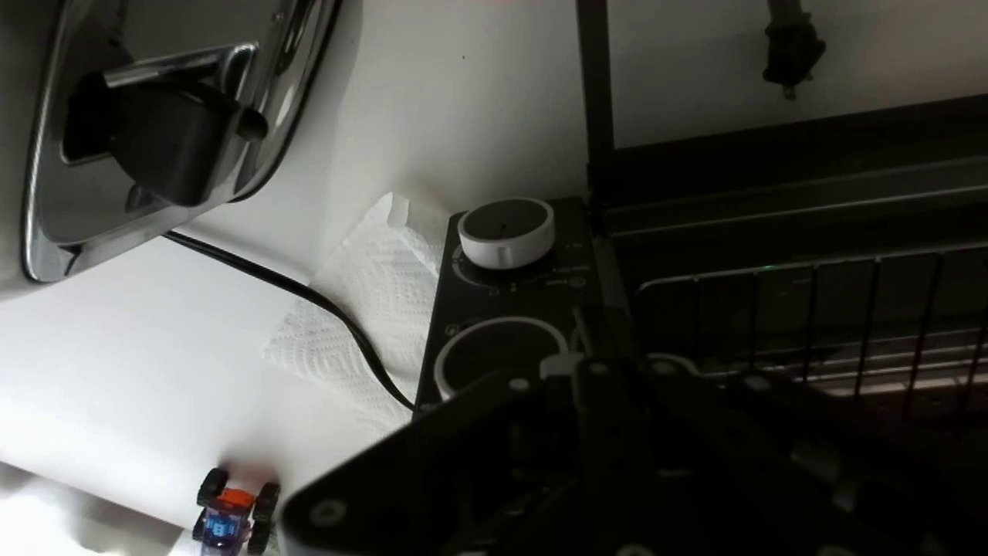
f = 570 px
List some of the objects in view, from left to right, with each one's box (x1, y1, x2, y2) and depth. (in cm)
silver kitchen appliance: [0, 0, 339, 299], 16.0 cm
white paper towel: [265, 193, 451, 438], 33.6 cm

